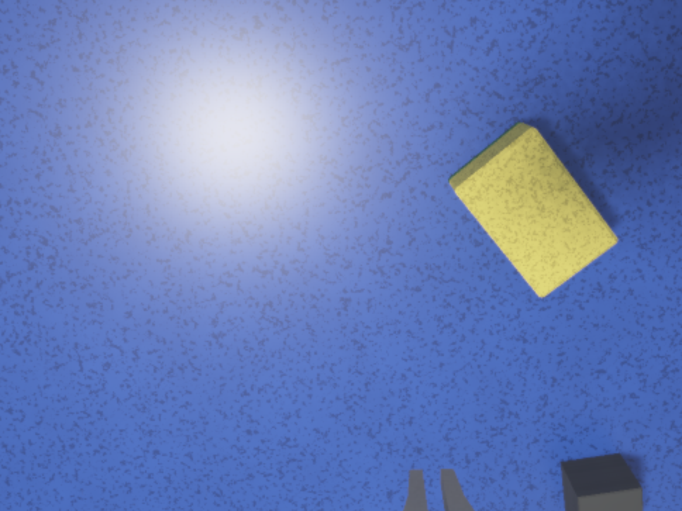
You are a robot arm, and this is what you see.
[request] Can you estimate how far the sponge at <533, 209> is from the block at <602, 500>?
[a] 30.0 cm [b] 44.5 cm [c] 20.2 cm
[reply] [c]
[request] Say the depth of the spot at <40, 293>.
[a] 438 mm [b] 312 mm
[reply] [a]
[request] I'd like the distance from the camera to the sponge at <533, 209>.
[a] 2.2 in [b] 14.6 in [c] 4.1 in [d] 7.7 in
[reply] [b]
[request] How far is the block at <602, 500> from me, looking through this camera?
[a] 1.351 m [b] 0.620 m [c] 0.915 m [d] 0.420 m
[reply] [d]
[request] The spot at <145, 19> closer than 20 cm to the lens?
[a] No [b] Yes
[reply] [a]
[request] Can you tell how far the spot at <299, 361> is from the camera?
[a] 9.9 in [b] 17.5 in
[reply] [b]
